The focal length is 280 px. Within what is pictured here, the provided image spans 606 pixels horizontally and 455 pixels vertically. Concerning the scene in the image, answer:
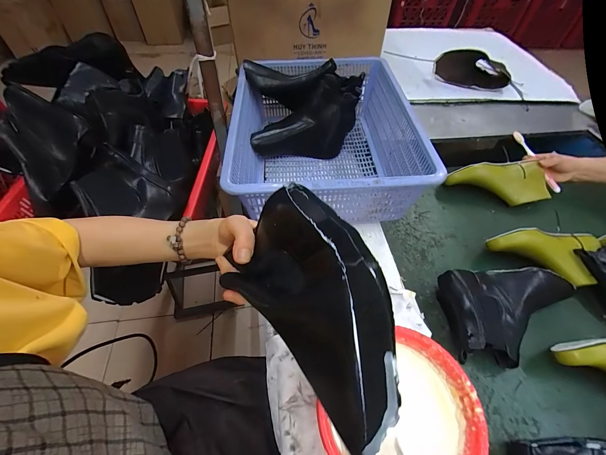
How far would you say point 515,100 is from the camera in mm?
927

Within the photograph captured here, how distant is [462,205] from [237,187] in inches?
22.03

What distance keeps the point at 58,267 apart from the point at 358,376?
1.145 feet

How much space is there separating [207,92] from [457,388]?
2.102 ft

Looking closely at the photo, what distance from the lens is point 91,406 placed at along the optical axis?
0.222 meters

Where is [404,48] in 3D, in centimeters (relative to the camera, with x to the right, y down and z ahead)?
(39.6, -69.4, 108.0)

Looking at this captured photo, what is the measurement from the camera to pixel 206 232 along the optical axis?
1.240 ft

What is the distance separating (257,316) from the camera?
1229mm

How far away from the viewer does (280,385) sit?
1.349ft

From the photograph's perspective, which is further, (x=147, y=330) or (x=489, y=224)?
(x=147, y=330)

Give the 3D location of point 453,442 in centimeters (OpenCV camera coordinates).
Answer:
(18.2, 26.1, 33.7)

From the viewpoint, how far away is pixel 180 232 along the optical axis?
1.230ft

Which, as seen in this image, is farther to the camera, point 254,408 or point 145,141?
point 145,141

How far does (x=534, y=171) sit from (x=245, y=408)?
32.38 inches

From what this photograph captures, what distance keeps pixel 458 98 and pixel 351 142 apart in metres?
0.460

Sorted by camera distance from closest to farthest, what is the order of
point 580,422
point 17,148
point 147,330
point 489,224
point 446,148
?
point 580,422, point 17,148, point 489,224, point 446,148, point 147,330

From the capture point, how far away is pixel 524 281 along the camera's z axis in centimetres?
49.5

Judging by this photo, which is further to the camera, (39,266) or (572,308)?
(572,308)

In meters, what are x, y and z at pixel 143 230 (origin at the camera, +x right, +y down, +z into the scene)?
(-0.214, 0.004, 0.372)

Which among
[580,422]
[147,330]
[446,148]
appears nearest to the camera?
[580,422]

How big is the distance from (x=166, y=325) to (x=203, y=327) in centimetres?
15.0

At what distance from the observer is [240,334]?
3.931ft

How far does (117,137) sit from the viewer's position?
513mm
